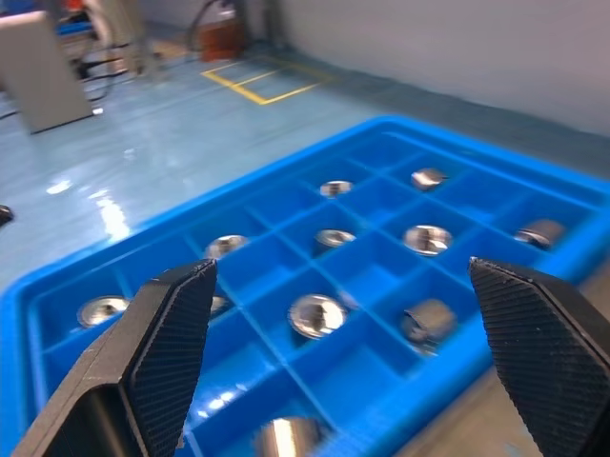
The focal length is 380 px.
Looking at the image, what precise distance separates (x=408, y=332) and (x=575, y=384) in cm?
16.6

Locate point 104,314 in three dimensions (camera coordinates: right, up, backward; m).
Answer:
(-0.126, -0.057, -0.244)

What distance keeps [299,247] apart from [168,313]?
219mm

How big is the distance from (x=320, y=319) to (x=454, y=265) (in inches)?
3.68

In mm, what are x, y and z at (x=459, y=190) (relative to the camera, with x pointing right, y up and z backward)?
(128, 29, -297)

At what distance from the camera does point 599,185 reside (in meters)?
0.23

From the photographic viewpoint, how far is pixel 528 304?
3.11 inches

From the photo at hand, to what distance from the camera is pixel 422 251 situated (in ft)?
0.87

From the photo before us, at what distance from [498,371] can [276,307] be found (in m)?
0.17

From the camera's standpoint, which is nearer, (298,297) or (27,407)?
(27,407)

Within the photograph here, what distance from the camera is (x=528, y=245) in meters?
0.23

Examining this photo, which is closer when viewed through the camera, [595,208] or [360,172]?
[595,208]

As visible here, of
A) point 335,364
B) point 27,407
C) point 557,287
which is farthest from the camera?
point 335,364

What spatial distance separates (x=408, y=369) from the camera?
0.674 feet

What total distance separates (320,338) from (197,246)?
0.13 metres

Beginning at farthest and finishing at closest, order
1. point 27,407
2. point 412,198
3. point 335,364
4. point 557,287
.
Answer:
point 412,198
point 335,364
point 27,407
point 557,287

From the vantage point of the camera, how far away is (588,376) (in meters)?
0.06

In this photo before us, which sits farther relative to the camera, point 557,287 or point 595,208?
point 595,208

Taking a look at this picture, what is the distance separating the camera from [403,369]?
210mm

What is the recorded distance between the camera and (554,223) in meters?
0.25

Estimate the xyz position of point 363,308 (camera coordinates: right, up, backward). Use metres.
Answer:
(0.039, -0.048, -0.221)

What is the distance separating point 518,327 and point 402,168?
0.844 feet

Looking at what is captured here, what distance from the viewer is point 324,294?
9.90 inches
